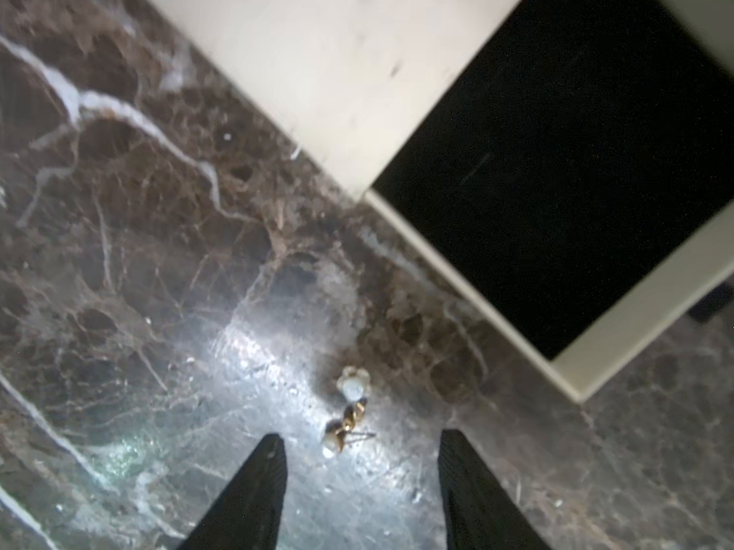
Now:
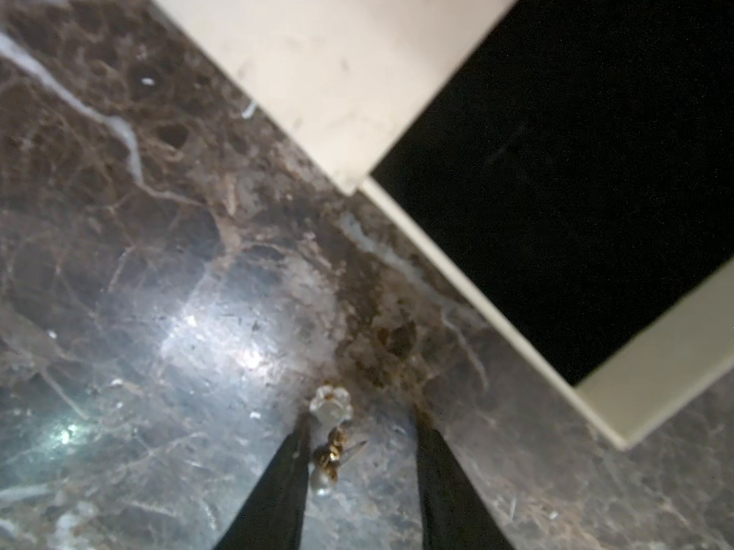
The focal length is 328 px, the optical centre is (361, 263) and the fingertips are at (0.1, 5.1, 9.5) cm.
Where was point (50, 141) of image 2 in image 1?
[160, 180]
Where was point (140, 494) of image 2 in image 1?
[201, 457]
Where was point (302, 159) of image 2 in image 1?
[332, 186]
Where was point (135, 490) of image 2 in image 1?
[197, 454]
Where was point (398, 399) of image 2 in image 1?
[410, 381]
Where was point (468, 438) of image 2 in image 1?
[473, 420]
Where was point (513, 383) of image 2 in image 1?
[510, 370]
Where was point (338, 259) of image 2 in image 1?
[359, 262]
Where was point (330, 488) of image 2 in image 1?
[353, 461]
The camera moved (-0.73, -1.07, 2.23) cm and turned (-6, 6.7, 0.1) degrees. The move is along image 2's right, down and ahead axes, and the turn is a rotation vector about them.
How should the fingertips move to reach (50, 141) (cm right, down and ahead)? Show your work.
Match in image 1: (160, 180)
Lens distortion: small
With the camera's turn undone = (160, 180) rotated by (6, -6.7, -0.1) degrees = (94, 134)
Parallax in x = 94 - 50 = 44 px
Pixels from centre = 94 - 361 = -267 px
Depth = (focal length * move right - pixels from centre * move ahead) / parallax = (328 * (-0.73) - (-267) * 2.23) / 44 = (-239.44 - (-595.41)) / 44 = 355.97 / 44 = 8.1 cm
Right of the camera ~ -7.7 cm
Down from the camera ~ -2.8 cm
From the fingertips = (right, down, depth) - fingertips = (-7.7, -2.8, 8.1) - (0.1, 5.1, 9.5) = (-7.8, -7.9, -1.4) cm
Would the fingertips close on that exact spot? no
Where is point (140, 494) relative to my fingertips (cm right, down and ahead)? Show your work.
Match in image 1: (201, 457)
Lens distortion: small
With the camera's turn undone = (201, 457) rotated by (6, -6.7, -0.1) degrees = (162, 424)
Parallax in y = 424 - 494 = -70 px
Pixels from centre = 424 - 263 = 161 px
Depth = (focal length * move down - pixels from centre * move ahead) / parallax = (328 * (-1.07) - 161 * 2.23) / (-70) = (-350.96 - 359.03) / (-70) = -709.99 / (-70) = 10.1 cm
Right of the camera ~ -6.8 cm
Down from the camera ~ 6.7 cm
From the fingertips = (right, down, depth) - fingertips = (-6.8, 6.7, 10.1) - (0.1, 5.1, 9.5) = (-6.9, 1.6, 0.6) cm
Would the fingertips close on that exact spot? no
